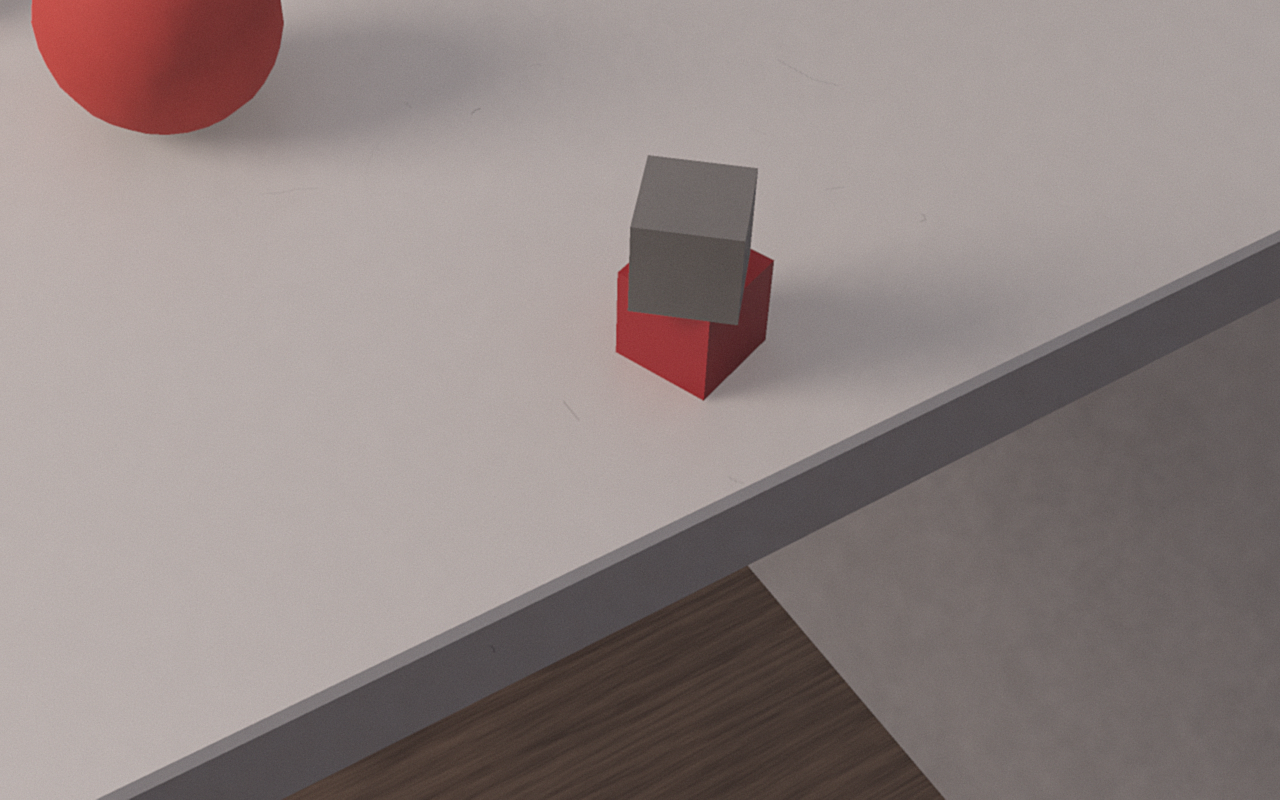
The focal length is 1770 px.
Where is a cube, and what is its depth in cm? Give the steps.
Position in the image: (691, 239)
Edge pixels: (680, 317), (700, 161)
Size in the image = sqrt((700 - 680)^2 + (317 - 161)^2) = 157 px
Actual size: about 3.6 cm
Depth = focal length * actual size / size in the image = 1770 * 3.6 / 157 = 40.6 cm
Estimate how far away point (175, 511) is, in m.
0.396
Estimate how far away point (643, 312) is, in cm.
40.5
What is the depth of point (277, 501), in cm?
39.9
